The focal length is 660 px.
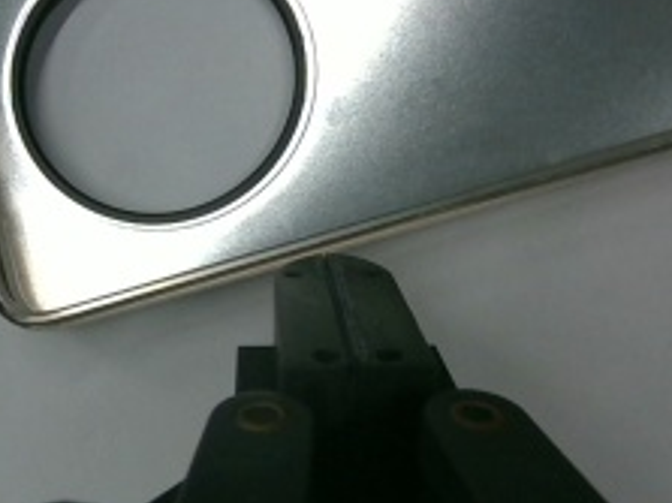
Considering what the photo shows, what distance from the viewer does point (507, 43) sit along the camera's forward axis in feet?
0.391

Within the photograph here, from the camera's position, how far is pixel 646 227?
0.382 feet

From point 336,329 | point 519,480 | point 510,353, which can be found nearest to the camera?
point 519,480

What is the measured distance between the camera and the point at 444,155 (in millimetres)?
118

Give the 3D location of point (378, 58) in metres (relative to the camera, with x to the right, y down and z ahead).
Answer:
(0.007, -0.034, 0.119)

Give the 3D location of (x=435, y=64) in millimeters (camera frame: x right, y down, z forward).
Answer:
(17, -33, 119)

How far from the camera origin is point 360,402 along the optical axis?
2.61 inches

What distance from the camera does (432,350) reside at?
73mm

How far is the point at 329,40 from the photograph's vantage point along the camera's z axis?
11.9 centimetres

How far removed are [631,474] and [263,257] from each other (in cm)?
7.2

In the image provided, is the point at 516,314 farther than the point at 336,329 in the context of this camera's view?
Yes

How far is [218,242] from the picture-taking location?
0.116 meters

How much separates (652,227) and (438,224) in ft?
0.117

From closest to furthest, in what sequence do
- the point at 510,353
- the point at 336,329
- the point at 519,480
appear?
the point at 519,480 < the point at 336,329 < the point at 510,353

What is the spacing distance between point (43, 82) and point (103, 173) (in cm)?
2.1

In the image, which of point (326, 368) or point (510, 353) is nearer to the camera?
point (326, 368)

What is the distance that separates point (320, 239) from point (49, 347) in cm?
5.3

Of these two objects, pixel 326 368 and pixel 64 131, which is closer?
pixel 326 368

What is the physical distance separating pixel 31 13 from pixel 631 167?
113 millimetres

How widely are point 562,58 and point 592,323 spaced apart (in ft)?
0.152

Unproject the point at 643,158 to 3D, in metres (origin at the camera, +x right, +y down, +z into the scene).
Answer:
(0.052, -0.016, 0.117)

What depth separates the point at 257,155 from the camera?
0.118 meters

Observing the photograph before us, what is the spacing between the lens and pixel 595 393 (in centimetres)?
11.4
